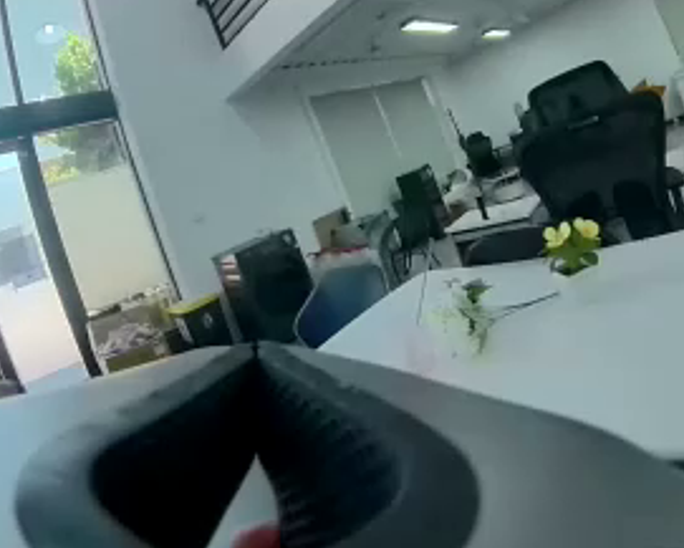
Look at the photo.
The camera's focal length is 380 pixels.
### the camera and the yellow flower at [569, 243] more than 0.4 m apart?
Yes

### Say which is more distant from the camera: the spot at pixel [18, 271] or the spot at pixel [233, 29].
The spot at pixel [233, 29]

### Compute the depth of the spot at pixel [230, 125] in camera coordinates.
3.52 m

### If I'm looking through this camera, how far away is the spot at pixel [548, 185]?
1.23 m

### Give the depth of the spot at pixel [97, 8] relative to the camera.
2.54 m

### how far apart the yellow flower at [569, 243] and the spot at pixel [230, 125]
3.55 m

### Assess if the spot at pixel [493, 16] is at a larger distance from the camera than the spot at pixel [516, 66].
No

